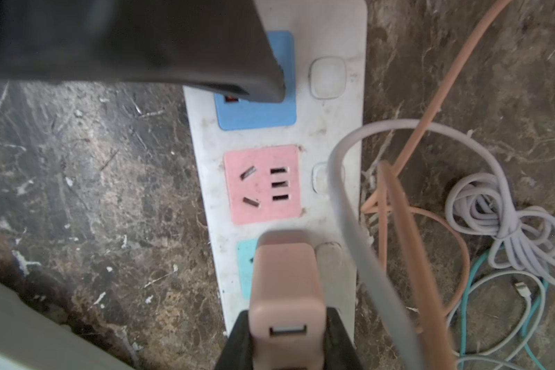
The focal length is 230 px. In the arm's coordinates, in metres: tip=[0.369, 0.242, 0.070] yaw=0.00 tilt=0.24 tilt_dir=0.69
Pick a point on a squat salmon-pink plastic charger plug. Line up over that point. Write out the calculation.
Squat salmon-pink plastic charger plug: pixel (285, 282)
Where the gripper would land: (286, 321)
Offset right in the picture ≈ -0.001 m
Offset up in the picture ≈ 0.022 m
Picture right, in the arm's axes = (cos(yaw), sin(yaw)) = (cos(0.00), sin(0.00)) = (1.000, 0.000)
Picture up, in the arm's axes = (-sin(yaw), cos(yaw)) = (0.000, 1.000)
Move = offset right * picture right + offset up * picture up = -0.001 * (1.000, 0.000) + 0.022 * (0.000, 1.000) = (-0.001, 0.022) m
Target = tip + move = (0.369, 0.242) + (-0.001, 0.022) = (0.368, 0.264) m
Length of the move = sqrt((-0.001)^2 + 0.022^2) = 0.022 m
Lined up already (within 0.02 m)? 0.022 >= 0.02, so no
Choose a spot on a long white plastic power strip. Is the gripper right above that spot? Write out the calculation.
Long white plastic power strip: pixel (334, 134)
Where the gripper would land: (286, 321)
Offset right in the picture ≈ 0.028 m
Offset up in the picture ≈ 0.066 m
Picture right, in the arm's axes = (cos(yaw), sin(yaw)) = (cos(0.00), sin(0.00)) = (1.000, 0.000)
Picture up, in the arm's axes = (-sin(yaw), cos(yaw)) = (0.000, 1.000)
Move = offset right * picture right + offset up * picture up = 0.028 * (1.000, 0.000) + 0.066 * (0.000, 1.000) = (0.028, 0.066) m
Target = tip + move = (0.369, 0.242) + (0.028, 0.066) = (0.397, 0.308) m
Length of the move = sqrt(0.028^2 + 0.066^2) = 0.072 m
Lined up (within 0.02 m)? 0.072 >= 0.02, so no
